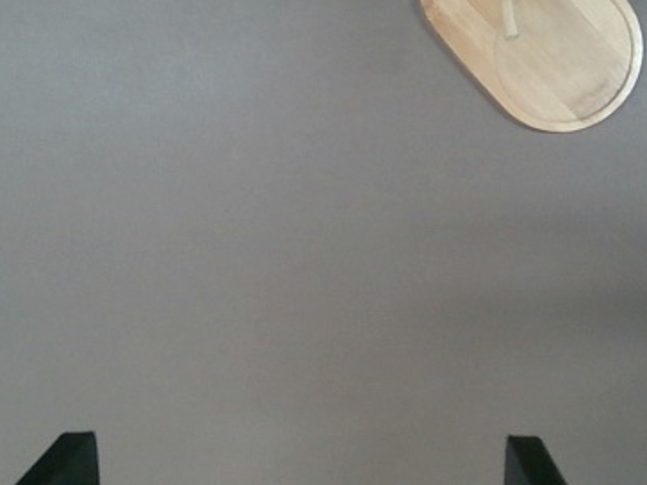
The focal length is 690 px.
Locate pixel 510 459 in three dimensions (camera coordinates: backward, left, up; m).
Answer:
(-0.145, -0.039, -0.045)

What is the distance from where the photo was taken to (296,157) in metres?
0.618

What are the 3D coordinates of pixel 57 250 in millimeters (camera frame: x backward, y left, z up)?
(-642, 244, -7)

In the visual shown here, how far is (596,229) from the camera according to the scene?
61.5 cm

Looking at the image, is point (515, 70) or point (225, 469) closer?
point (515, 70)

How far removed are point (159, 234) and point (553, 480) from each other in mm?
543

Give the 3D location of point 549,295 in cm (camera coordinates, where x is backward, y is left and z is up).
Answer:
(-62.7, -20.7, -4.8)

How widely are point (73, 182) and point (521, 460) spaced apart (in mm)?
567

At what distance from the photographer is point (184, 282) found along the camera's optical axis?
64.1 centimetres

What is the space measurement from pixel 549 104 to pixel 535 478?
0.514 meters

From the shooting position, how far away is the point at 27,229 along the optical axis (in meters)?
0.640

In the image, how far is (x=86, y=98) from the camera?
0.618 meters

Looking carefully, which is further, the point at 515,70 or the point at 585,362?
the point at 585,362

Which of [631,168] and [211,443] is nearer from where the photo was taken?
[631,168]

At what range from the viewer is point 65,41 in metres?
0.610

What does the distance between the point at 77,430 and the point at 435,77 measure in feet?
1.540

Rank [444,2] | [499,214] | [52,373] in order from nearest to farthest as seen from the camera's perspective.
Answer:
[444,2] → [499,214] → [52,373]

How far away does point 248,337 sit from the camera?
64.7 cm

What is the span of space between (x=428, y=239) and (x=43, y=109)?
0.365 meters

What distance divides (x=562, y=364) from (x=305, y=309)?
0.243 metres

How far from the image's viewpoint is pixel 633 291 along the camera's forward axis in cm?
62.3

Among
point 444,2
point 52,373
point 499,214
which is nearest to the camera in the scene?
point 444,2

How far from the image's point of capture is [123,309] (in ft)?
2.126
